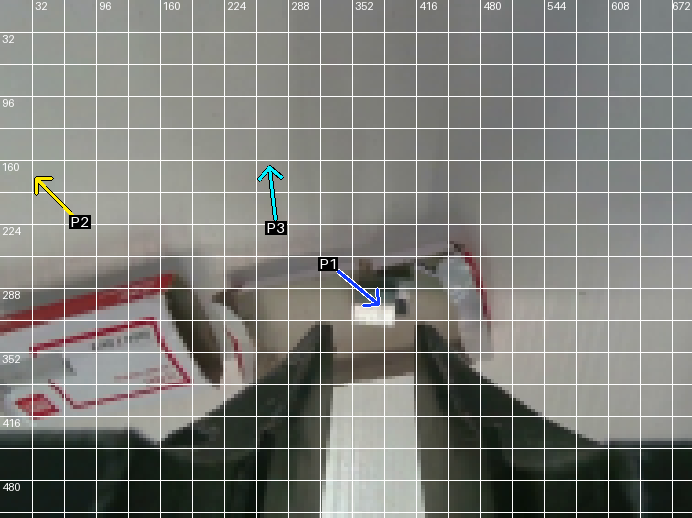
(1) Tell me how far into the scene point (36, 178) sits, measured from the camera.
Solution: roughly 16.1 cm
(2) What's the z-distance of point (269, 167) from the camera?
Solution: roughly 15.5 cm
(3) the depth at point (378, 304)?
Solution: roughly 16.1 cm
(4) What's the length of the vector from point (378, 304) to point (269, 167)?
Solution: roughly 5.2 cm
